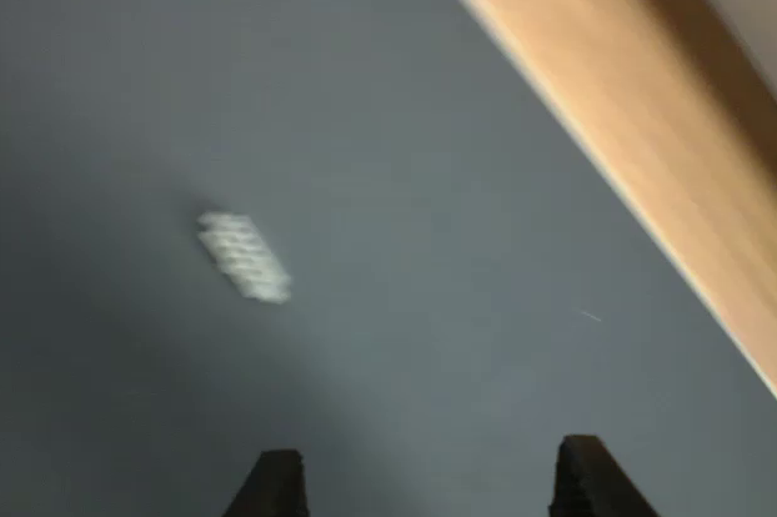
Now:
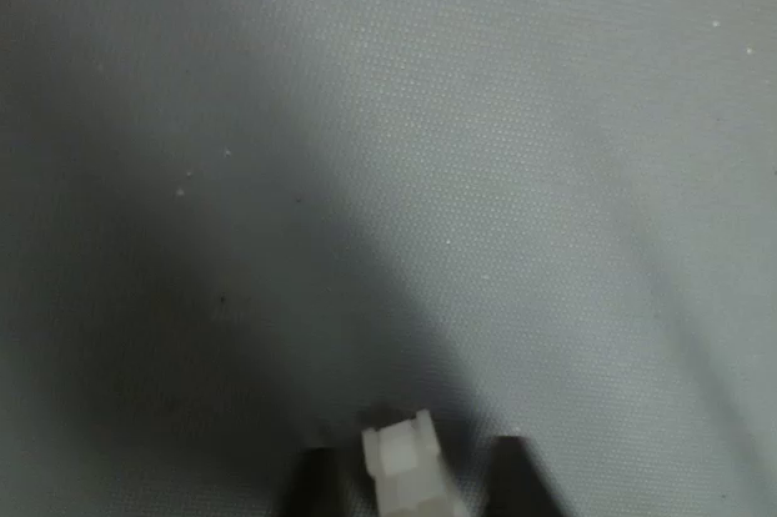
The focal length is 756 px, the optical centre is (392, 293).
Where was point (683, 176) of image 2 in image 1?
[328, 94]
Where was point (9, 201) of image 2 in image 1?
[1, 136]
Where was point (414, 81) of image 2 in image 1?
[188, 61]
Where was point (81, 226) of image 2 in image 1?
[36, 144]
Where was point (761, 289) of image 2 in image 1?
[380, 145]
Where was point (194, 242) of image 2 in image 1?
[92, 147]
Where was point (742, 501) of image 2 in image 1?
[399, 257]
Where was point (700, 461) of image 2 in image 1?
[371, 237]
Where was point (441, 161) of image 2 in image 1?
[208, 97]
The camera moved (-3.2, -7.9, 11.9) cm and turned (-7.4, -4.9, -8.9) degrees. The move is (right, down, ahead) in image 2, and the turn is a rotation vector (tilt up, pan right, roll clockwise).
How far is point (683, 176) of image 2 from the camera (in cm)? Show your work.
Match in image 1: (328, 94)
Lens distortion: small
Corrected for the turn = (328, 94) rotated by (7.4, 4.9, 8.9) degrees = (432, -17)
Disparity in x = 432 - 683 = -251 px
Pixels from centre = 432 - 392 = 40 px
Depth = (focal length × move right - pixels from centre × move ahead) / disparity = (756 × (-3.2) - 40 × 11.9) / (-251) = (-2419.2 - 476) / (-251) = -2895.2 / (-251) = 11.5 cm
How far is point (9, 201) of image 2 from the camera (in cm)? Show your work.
Match in image 1: (1, 136)
Lens distortion: small
Corrected for the turn = (1, 136) rotated by (7.4, 4.9, 8.9) degrees = (102, -15)
Disparity in y = -15 - 201 = -216 px
Pixels from centre = -15 - 293 = -308 px
Depth = (focal length × move down - pixels from centre × move ahead) / disparity = (756 × (-7.9) - (-308) × 11.9) / (-216) = (-5972.4 - (-3665.2)) / (-216) = -2307.2 / (-216) = 10.7 cm
